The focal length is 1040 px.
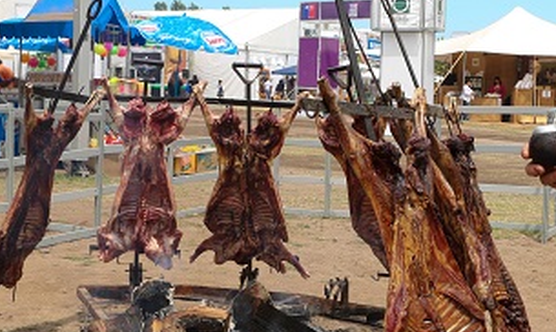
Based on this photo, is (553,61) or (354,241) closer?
(354,241)

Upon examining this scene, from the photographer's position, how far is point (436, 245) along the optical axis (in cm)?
392

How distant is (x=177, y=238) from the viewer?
21.9 ft

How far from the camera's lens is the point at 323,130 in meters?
4.64

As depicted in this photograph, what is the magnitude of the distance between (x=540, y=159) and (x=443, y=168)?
1721 millimetres

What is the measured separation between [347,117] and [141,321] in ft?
7.18

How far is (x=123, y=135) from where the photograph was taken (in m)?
6.58

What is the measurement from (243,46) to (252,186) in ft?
109

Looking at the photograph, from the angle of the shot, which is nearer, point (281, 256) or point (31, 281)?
point (281, 256)

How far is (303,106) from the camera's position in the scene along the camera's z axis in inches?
187

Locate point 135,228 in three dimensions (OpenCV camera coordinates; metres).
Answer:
(-0.90, 0.40, 6.58)

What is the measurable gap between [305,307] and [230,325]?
697 mm

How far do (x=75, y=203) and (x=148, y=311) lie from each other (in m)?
7.36

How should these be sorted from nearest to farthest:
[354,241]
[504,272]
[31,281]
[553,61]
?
[504,272]
[31,281]
[354,241]
[553,61]

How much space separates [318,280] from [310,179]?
3.84m

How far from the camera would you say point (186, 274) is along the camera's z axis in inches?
357

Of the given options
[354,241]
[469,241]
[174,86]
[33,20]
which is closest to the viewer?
[469,241]

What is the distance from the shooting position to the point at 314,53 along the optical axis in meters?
34.1

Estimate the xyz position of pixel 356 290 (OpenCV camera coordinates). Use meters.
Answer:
(0.65, 1.04, 8.66)

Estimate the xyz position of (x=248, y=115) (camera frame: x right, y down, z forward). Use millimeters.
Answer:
(-184, -316, 6604)

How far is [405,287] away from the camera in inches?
153

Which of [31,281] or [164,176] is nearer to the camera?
[164,176]

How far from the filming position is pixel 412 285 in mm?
3877
